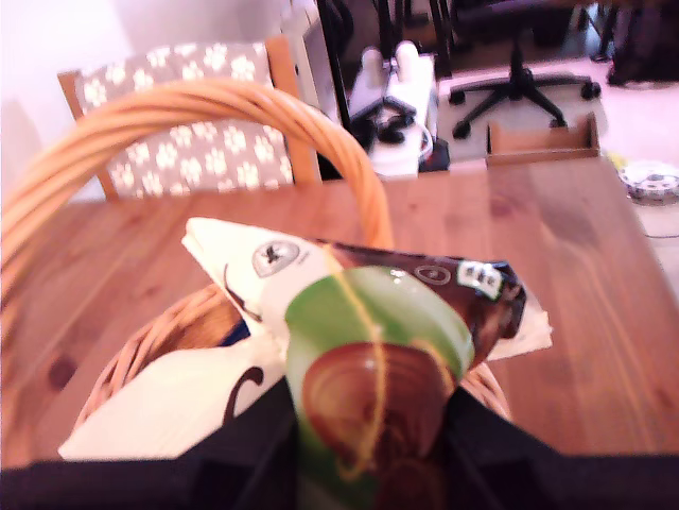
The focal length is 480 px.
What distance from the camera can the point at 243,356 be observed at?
117 millimetres

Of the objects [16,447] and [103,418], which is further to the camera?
[16,447]

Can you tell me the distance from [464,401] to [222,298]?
0.22 m

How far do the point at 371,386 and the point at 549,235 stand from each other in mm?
414

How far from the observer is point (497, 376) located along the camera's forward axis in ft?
1.14

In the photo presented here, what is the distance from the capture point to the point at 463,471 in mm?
82

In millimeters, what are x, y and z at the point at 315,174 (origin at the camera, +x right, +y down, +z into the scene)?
(-41, -113, 632)

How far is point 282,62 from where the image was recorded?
1.895ft

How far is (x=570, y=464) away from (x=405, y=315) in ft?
0.15

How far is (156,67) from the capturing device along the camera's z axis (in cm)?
58.2

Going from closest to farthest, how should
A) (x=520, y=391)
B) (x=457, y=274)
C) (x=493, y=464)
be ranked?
(x=493, y=464) → (x=457, y=274) → (x=520, y=391)

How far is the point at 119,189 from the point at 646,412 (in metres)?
0.67

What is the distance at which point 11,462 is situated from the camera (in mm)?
369

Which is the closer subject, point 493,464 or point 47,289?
point 493,464

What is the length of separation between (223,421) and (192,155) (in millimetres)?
576

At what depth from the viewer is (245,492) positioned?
0.233 feet

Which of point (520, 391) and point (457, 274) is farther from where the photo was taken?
point (520, 391)

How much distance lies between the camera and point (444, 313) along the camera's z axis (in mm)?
100

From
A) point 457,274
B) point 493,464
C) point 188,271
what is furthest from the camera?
point 188,271

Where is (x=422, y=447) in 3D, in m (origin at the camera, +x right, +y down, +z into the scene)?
(0.014, 0.035, 0.091)

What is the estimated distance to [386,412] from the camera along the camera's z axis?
0.293ft

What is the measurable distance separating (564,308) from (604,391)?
0.08m

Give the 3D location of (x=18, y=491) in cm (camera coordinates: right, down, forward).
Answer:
(-3.7, 2.6, 5.4)
